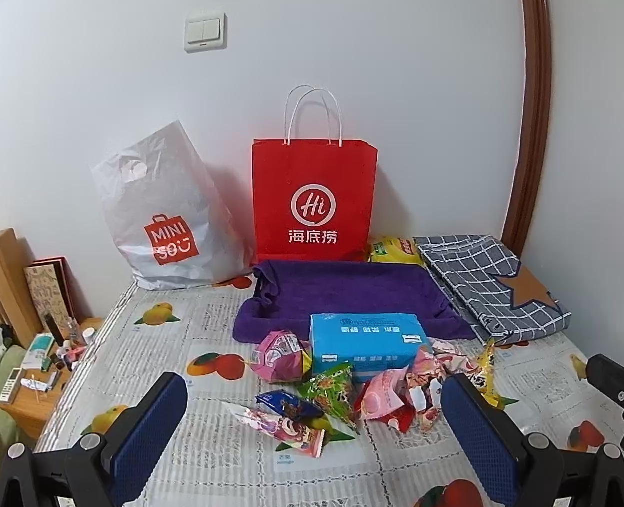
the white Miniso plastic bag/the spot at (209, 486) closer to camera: the spot at (209, 486)
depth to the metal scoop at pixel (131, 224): can't see any metal scoop
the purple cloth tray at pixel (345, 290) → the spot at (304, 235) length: 13cm
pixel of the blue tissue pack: (364, 343)
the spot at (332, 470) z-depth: 25cm
